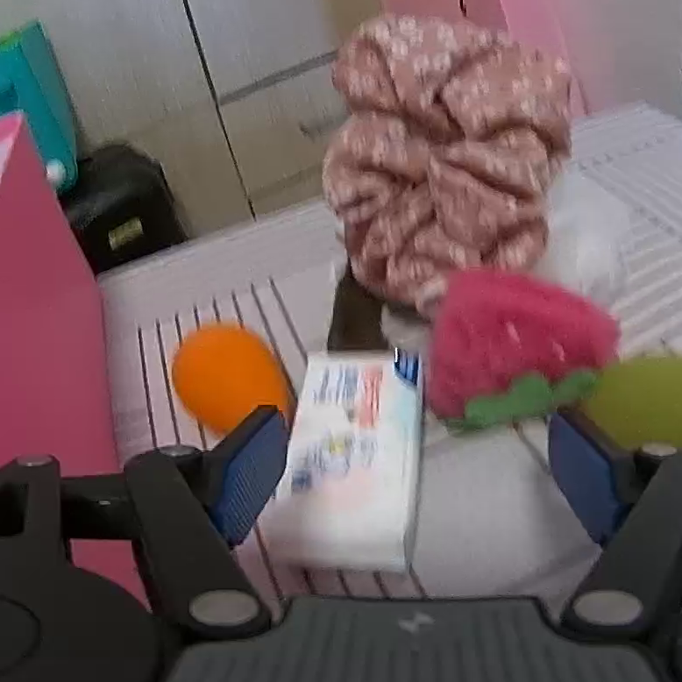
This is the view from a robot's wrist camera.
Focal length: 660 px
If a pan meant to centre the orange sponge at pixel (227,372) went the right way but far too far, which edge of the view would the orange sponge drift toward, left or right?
right
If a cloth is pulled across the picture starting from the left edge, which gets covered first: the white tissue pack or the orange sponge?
the orange sponge
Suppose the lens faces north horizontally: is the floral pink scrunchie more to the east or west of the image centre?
east
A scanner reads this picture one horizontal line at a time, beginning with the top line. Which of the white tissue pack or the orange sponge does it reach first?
the orange sponge
